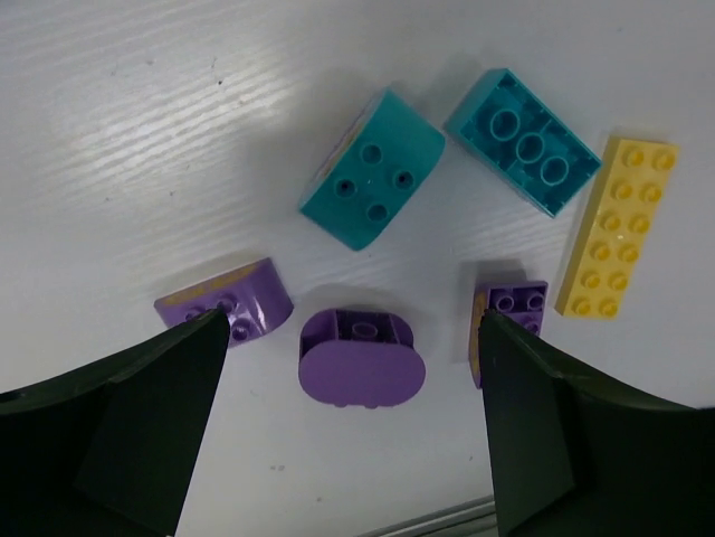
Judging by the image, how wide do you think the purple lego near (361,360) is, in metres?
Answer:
About 0.061 m, judging by the image.
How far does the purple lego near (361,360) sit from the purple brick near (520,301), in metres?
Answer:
approx 0.086 m
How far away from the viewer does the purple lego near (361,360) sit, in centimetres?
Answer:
It's about 21.1 cm away.
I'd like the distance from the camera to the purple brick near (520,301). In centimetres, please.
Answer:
Maybe 22.3 cm.
